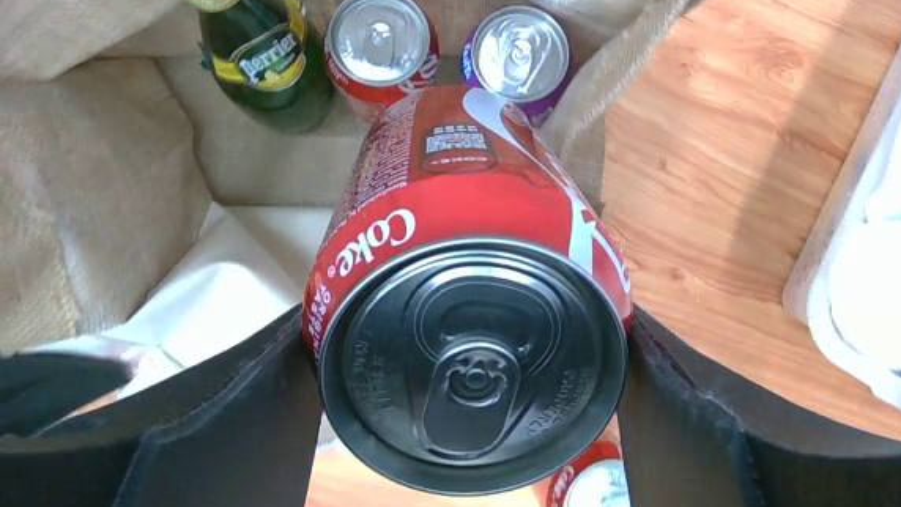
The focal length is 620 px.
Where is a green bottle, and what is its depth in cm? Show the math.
Position in the image: (252, 38)
Opposite edges: (202, 53), (304, 8)
Apparent size = sqrt((304 - 202)^2 + (53 - 8)^2) = 111 px
True size: about 5.8 cm
Depth = focal length * true size / apparent size = 620 * 5.8 / 111 = 32.4 cm
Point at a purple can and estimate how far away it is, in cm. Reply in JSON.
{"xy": [517, 51], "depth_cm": 33.8}
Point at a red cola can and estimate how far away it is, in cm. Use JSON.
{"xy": [460, 200], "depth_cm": 10.9}
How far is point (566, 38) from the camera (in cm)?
33.7
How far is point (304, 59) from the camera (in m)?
0.338
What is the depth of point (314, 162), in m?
0.431
